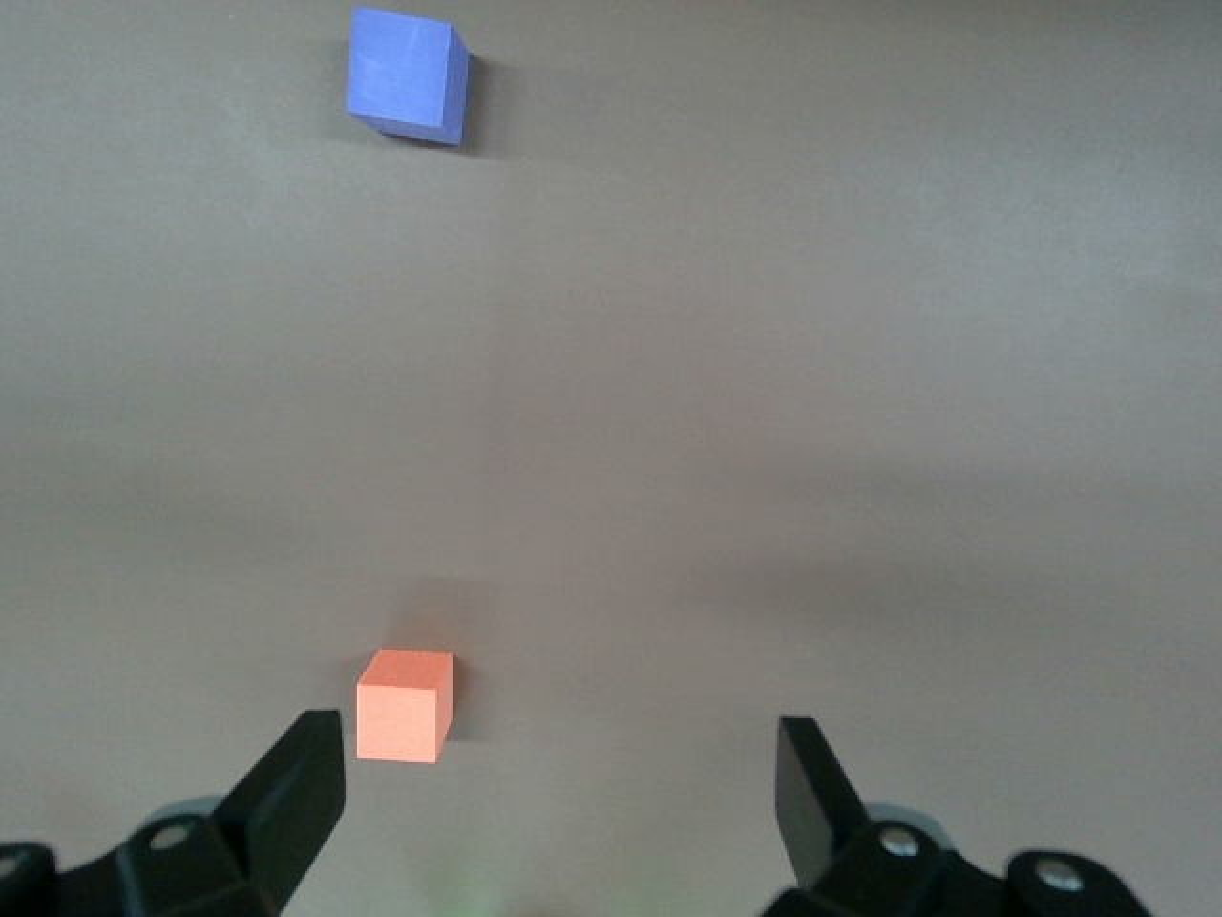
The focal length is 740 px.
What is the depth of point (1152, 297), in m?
0.541
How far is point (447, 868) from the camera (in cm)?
64.9
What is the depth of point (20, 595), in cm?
58.6
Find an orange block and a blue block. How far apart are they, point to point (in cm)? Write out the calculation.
Orange block: pixel (405, 688), depth ≈ 54.7 cm
Blue block: pixel (409, 62), depth ≈ 44.9 cm
Offset across the image ≈ 41.4 cm
Depth offset = 54.7 - 44.9 = 9.8 cm
Straight-line distance = √(offset across the image² + depth offset²) = √(41.4² + 9.8²) = 42.5 cm
